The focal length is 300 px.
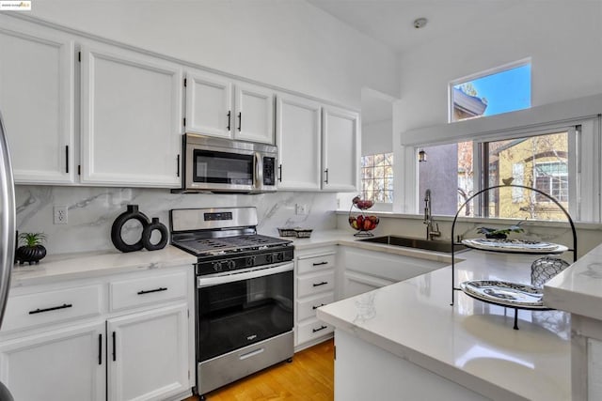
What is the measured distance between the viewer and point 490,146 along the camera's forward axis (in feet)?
10.3

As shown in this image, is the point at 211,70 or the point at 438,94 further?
the point at 438,94

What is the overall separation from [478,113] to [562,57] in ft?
2.55

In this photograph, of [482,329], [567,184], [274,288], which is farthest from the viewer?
[567,184]

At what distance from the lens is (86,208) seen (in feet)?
6.54

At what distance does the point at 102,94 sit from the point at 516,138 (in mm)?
3479

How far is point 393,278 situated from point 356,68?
231cm

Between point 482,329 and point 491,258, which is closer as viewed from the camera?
point 482,329

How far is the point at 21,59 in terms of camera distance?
155 cm

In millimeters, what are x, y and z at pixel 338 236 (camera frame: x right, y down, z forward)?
(356, 342, 2889)

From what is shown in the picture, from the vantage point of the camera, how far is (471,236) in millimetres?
2385

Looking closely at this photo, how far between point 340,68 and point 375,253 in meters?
1.98

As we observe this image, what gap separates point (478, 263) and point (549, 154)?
1792 mm

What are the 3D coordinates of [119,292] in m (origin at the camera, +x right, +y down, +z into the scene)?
(-0.95, 0.48, 1.58)

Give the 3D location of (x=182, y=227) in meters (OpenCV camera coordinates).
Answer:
(-0.91, 0.21, 2.33)

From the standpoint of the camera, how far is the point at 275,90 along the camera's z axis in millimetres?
2566

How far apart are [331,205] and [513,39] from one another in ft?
7.83

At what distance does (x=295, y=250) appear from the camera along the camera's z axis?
2322 millimetres

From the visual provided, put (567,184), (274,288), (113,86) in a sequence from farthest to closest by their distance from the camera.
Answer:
(567,184) → (274,288) → (113,86)

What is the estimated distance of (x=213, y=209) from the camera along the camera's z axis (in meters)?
2.50

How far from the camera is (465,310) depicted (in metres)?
1.00

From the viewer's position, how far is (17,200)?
1.80 m

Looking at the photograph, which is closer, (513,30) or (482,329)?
(482,329)
